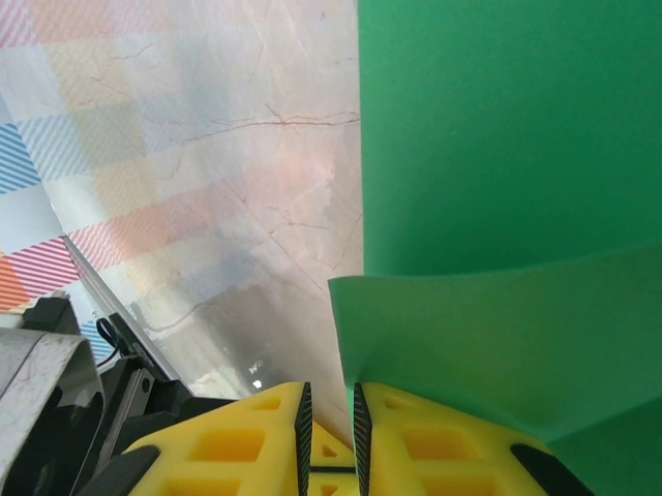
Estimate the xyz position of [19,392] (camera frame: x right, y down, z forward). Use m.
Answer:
(-0.072, 0.033, 0.094)

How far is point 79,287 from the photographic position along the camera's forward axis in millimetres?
667

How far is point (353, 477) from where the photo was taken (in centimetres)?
13.9

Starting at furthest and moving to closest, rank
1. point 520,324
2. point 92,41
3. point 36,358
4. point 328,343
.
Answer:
point 92,41
point 328,343
point 36,358
point 520,324

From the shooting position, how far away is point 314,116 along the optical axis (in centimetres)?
9.2

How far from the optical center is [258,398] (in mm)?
80

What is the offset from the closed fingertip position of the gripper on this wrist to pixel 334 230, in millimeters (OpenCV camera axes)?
(1, -40, 11)

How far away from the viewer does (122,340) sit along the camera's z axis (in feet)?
1.550

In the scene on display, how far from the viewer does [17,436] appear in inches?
3.48

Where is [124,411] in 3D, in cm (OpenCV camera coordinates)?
(-8.1, 6.6, 16.3)

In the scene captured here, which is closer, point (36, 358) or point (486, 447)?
point (486, 447)

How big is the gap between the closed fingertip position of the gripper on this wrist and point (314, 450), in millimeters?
66

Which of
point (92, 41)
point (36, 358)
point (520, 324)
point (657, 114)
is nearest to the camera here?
point (657, 114)

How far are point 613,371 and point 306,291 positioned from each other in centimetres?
8.3

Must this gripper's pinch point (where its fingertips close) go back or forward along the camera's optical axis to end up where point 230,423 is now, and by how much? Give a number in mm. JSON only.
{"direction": "back", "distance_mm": 23}

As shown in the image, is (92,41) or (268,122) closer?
(268,122)

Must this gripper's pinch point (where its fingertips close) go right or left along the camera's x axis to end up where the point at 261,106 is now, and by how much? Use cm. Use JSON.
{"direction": "left", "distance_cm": 1.8}

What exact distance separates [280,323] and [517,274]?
4.09 inches

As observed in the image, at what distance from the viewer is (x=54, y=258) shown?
627 mm

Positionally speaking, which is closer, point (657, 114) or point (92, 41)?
point (657, 114)

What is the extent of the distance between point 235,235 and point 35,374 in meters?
0.073

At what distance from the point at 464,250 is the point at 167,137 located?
13.3cm

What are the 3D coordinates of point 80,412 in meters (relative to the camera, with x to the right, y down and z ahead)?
(-0.077, 0.051, 0.127)

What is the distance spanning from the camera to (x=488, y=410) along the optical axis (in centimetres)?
7.6

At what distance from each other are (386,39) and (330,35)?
0.016m

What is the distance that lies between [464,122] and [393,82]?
0.60 inches

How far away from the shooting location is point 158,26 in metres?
0.128
